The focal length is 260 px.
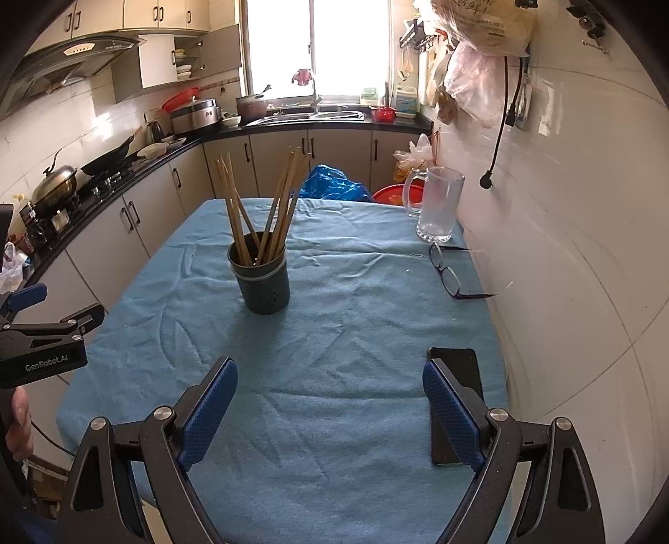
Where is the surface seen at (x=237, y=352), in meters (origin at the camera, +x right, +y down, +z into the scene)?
(-0.129, 0.088, 0.336)

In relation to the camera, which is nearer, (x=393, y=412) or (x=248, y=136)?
(x=393, y=412)

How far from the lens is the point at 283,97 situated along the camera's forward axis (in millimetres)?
1587

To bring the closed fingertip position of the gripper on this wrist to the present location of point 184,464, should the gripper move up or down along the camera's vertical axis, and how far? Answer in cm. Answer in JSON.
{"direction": "down", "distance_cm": 1.9}

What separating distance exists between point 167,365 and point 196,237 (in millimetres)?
336

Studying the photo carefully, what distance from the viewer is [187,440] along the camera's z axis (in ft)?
0.21

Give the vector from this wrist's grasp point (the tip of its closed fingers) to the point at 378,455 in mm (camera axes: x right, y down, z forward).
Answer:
(53, 147, 109)

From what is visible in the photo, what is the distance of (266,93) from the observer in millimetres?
1440

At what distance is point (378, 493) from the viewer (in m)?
0.21

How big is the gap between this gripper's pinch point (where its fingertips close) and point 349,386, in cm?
19.4

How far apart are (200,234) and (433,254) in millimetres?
523

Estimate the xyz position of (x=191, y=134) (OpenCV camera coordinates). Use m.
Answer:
(-0.902, -1.003, 1.271)

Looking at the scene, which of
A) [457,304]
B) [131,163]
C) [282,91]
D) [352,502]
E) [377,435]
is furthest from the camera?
[282,91]

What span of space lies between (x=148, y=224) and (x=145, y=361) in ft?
3.50

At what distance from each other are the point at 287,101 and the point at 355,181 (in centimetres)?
96.8

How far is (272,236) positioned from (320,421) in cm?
24.4

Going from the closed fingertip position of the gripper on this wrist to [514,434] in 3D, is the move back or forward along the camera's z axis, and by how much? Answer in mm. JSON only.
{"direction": "back", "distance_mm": 73}

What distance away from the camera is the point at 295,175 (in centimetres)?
30.8

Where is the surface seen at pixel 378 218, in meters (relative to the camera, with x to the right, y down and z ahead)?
(0.112, -0.165, 0.574)

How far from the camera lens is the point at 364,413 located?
276mm

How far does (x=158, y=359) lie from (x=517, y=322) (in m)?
0.69

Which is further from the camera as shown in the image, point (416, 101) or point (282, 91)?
point (282, 91)

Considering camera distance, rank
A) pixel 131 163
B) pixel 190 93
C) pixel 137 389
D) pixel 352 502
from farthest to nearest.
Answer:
pixel 190 93 > pixel 131 163 > pixel 137 389 > pixel 352 502

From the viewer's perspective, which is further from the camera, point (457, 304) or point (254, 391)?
point (457, 304)

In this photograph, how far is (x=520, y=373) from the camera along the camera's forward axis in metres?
0.41

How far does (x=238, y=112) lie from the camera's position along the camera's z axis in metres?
1.46

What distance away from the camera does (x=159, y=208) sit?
110.7 cm
